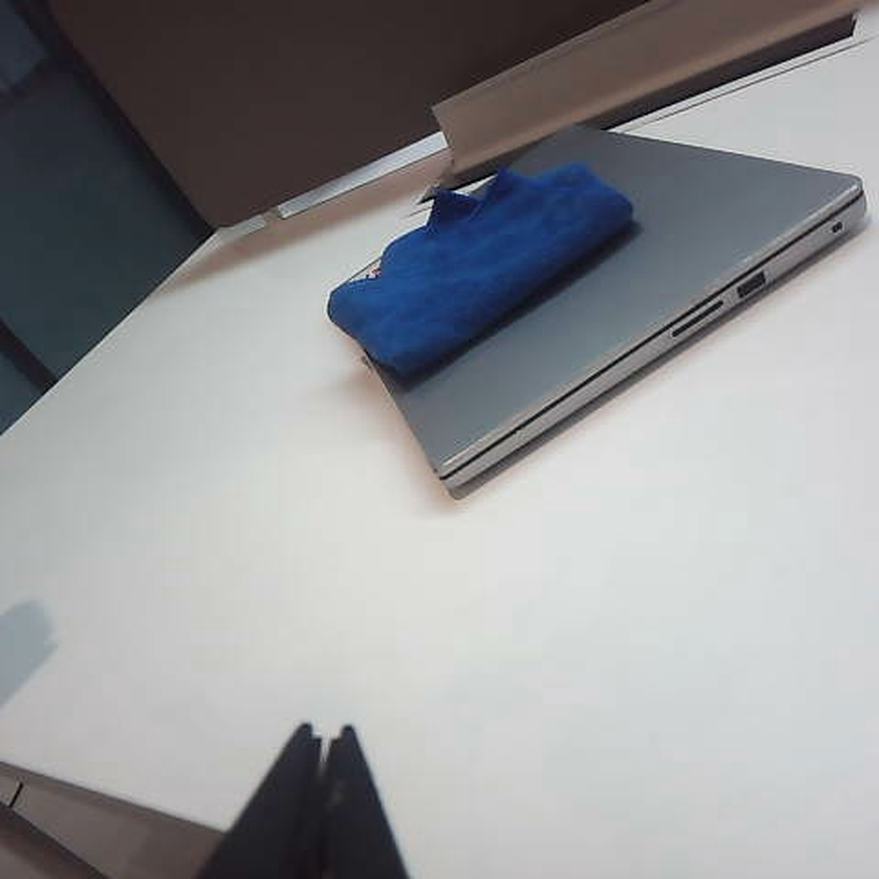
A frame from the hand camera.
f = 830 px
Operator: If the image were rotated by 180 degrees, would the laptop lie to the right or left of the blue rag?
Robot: left
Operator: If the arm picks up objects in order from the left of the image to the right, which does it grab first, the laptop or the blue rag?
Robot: the blue rag
